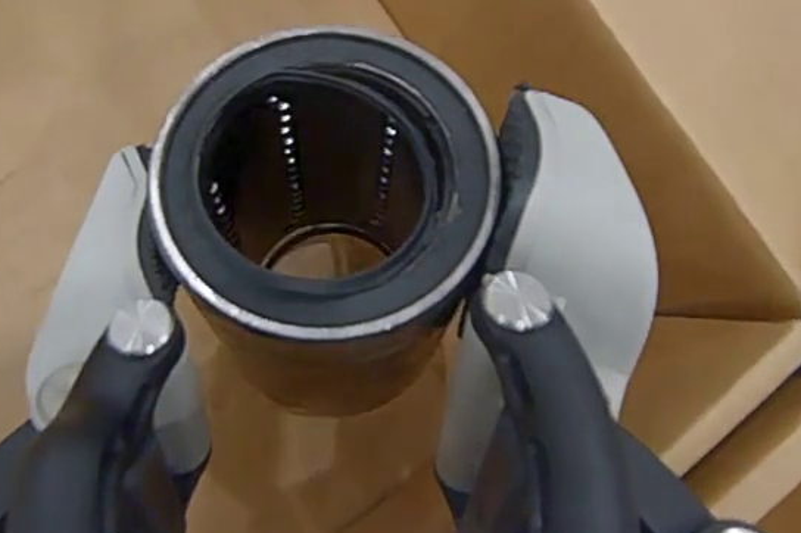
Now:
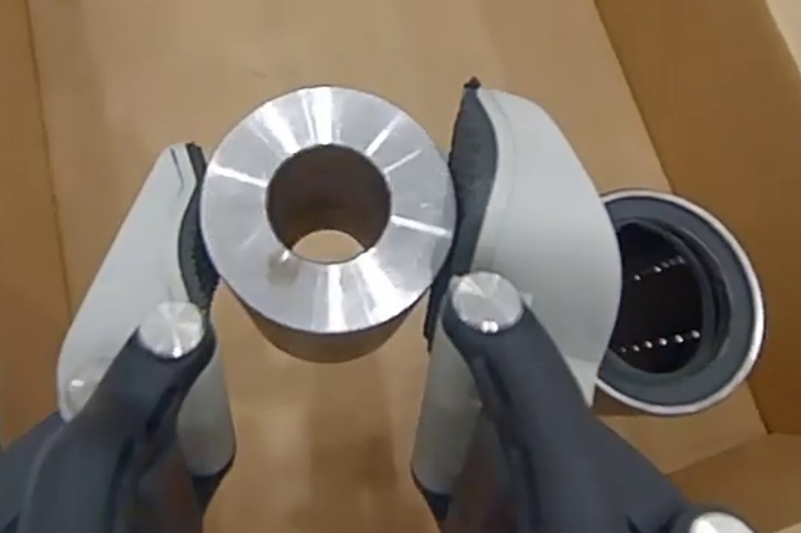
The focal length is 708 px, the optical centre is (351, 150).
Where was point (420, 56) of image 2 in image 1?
out of view
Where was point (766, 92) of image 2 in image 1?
out of view
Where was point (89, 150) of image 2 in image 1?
out of view
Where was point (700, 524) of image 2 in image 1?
on the gripper
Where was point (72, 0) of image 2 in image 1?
out of view
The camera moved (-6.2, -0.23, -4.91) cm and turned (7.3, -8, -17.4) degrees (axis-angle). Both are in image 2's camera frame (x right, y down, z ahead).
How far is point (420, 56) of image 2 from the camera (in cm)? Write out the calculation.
Match in image 1: out of view, so can't triangulate
Depth ≈ 24.9 cm
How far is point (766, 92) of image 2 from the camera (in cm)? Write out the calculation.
Match in image 1: out of view, so can't triangulate
Depth ≈ 19.7 cm
